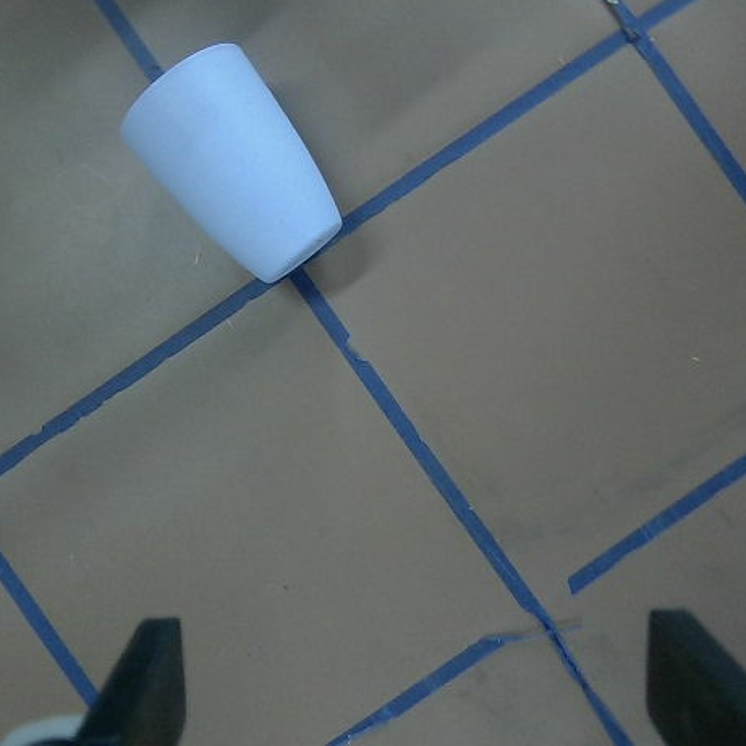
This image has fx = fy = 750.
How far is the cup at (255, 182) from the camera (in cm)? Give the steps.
Physical size: about 11.1 cm
Edges: (165, 74), (314, 252)
Apparent size = sqrt((314 - 165)^2 + (252 - 74)^2) = 232 px
Depth = focal length * physical size / apparent size = 750 * 11.1 / 232 = 35.9 cm
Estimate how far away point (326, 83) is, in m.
0.44
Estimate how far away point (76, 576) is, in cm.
43.4
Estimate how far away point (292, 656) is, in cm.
43.1
